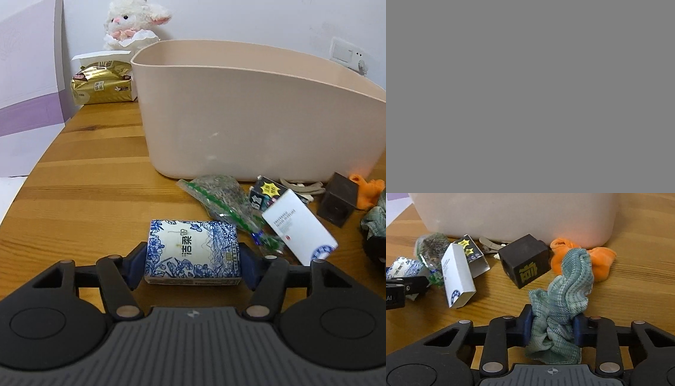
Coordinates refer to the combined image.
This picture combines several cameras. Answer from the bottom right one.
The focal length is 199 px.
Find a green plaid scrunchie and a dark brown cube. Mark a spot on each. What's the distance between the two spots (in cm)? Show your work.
Green plaid scrunchie: at (564, 297), depth: about 11.4 cm
Dark brown cube: at (525, 260), depth: about 17.9 cm
Offset across the image: about 3.9 cm
Depth offset = 17.9 - 11.4 = 6.5 cm
Distance = sqrt(offset across the image^2 + depth offset^2) = sqrt(3.9^2 + 6.5^2) = 7.6 cm
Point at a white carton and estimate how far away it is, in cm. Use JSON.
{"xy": [456, 276], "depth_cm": 16.4}
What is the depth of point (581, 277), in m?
0.117
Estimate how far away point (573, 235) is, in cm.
20.5
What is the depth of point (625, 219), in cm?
27.3
